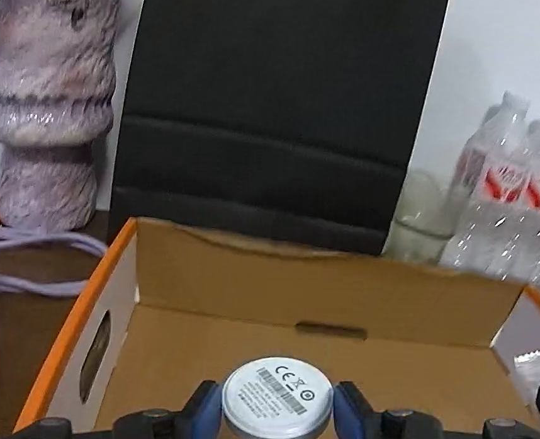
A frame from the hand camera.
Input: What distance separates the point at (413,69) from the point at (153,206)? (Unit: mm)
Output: Approximately 257 millimetres.
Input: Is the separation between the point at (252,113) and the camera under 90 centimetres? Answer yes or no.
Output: Yes.
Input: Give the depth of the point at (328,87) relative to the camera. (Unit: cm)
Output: Approximately 39 centimetres.
